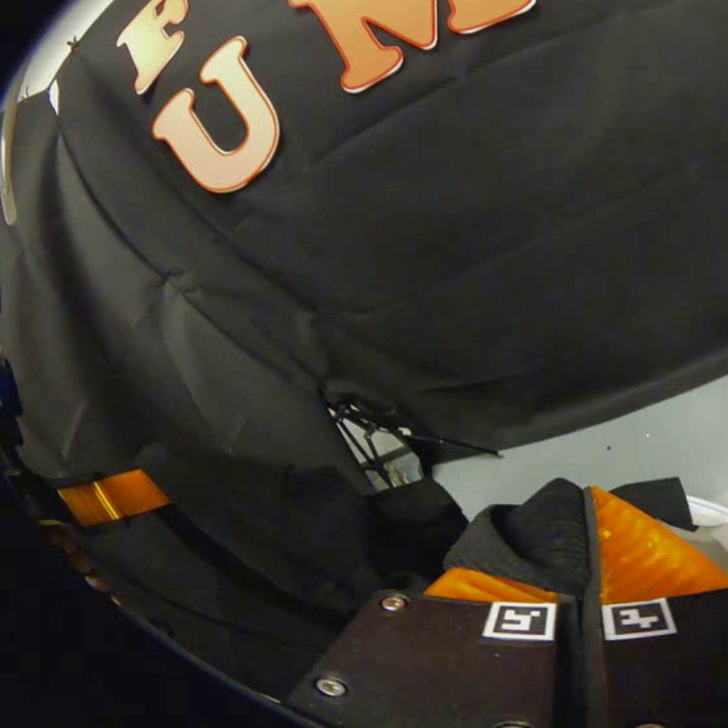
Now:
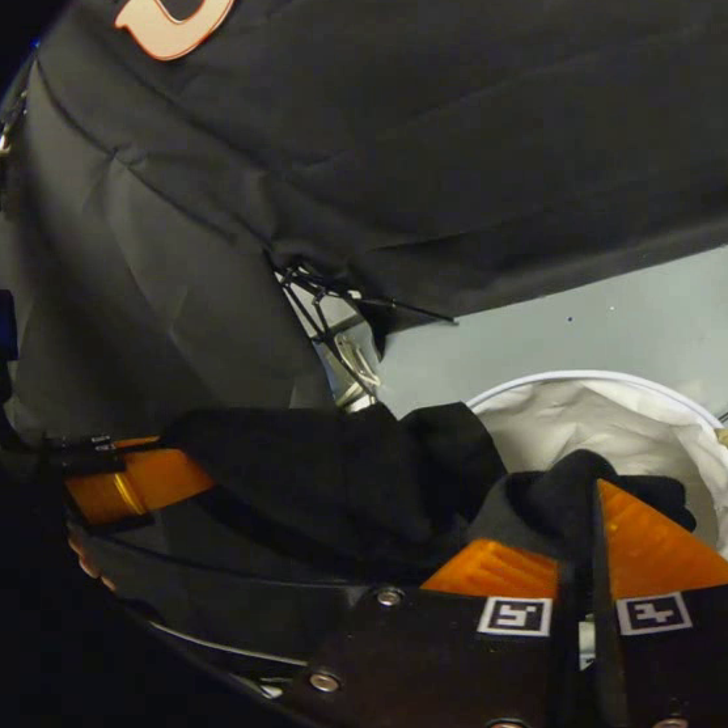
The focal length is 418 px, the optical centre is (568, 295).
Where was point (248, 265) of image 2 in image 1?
[302, 399]
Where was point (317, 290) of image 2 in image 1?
[368, 425]
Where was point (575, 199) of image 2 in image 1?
[605, 340]
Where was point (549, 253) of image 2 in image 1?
[585, 388]
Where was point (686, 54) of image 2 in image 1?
[689, 198]
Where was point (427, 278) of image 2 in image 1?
[471, 416]
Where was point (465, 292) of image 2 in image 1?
[507, 428]
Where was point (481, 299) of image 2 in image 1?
[523, 434]
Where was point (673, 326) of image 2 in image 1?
[706, 443]
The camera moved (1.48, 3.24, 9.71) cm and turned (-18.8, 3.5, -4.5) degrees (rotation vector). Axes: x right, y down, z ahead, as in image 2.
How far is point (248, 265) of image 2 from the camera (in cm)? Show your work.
In image 1: (302, 399)
Lens distortion: too large to triangulate
Depth ≈ 75.6 cm
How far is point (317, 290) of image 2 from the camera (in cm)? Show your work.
In image 1: (368, 425)
Lens distortion: too large to triangulate
Depth ≈ 92.3 cm
